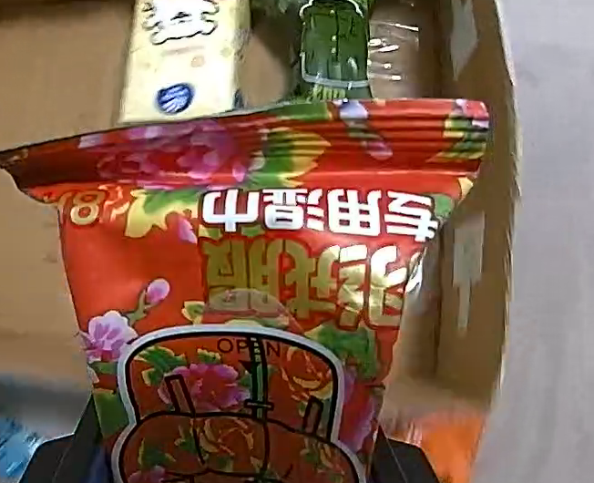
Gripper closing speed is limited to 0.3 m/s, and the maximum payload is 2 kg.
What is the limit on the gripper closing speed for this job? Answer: The gripper closing speed is limited to 0.3 m/s.
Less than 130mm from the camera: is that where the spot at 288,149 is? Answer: Yep.
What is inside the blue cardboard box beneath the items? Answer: The cardboard box is brown, not blue.
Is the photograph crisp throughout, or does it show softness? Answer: The photograph is somewhat soft, with blurring noticeable in parts of the scene.
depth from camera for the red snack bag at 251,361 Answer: About 87mm.
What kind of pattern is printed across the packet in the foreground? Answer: A floral pattern with leaves
